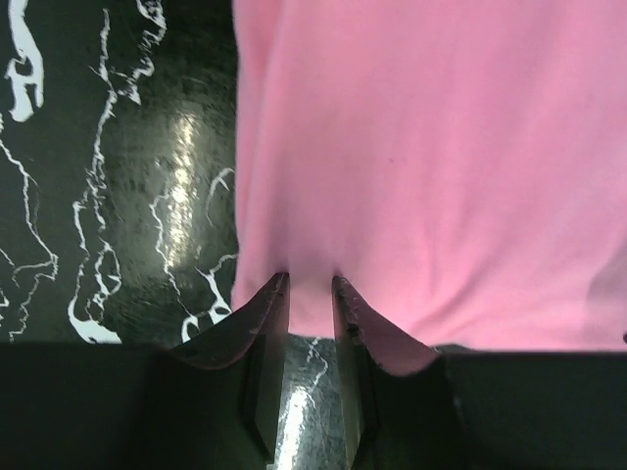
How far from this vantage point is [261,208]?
0.511 ft

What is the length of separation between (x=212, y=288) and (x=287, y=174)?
71mm

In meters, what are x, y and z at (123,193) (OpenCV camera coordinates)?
(-0.084, -0.020, 0.167)

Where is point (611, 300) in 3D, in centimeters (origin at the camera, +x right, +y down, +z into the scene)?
(13.5, 2.8, 17.1)

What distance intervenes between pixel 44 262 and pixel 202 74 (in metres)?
0.11

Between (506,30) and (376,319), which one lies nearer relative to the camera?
(376,319)

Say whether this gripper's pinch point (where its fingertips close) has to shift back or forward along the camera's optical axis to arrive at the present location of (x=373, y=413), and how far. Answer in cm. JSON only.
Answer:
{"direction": "back", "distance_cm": 8.7}

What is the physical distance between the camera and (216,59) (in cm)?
15.1

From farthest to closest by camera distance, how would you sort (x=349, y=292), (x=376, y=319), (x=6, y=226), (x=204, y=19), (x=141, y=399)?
(x=6, y=226) → (x=204, y=19) → (x=349, y=292) → (x=376, y=319) → (x=141, y=399)

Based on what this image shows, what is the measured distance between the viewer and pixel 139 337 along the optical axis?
0.19 metres

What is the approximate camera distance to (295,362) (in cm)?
20.3

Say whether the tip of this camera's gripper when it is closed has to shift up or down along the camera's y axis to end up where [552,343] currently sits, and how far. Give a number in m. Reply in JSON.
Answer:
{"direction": "down", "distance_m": 0.031}

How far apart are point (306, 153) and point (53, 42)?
0.349 feet

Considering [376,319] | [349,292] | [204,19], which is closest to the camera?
[376,319]

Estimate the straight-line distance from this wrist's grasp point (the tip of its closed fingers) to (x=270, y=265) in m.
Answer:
0.03

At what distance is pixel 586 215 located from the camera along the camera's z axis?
0.522ft

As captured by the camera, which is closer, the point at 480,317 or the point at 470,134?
the point at 470,134

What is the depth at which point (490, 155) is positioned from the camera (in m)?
0.15

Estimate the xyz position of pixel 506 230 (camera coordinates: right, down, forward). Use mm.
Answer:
(81, -3, 161)

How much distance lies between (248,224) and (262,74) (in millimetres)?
58

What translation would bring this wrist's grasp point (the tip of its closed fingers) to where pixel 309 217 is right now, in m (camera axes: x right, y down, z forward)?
(-0.001, -0.028, 0.011)

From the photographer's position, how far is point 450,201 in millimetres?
159

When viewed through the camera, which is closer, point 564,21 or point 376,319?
point 376,319

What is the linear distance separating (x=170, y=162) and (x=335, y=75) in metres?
0.08

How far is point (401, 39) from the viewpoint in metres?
0.14

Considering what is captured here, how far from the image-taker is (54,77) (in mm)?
150
